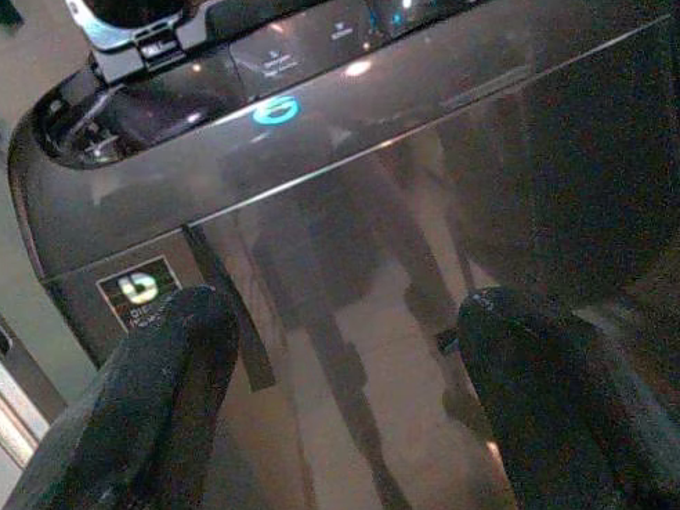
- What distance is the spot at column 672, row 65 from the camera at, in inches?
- 12.9 in
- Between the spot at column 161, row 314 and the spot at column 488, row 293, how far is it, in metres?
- 0.053 m
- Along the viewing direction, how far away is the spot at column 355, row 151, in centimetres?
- 30.2 cm
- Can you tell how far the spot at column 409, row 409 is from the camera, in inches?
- 14.4 in
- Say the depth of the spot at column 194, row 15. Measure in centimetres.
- 58.6 cm
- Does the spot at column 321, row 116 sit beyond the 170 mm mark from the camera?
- yes
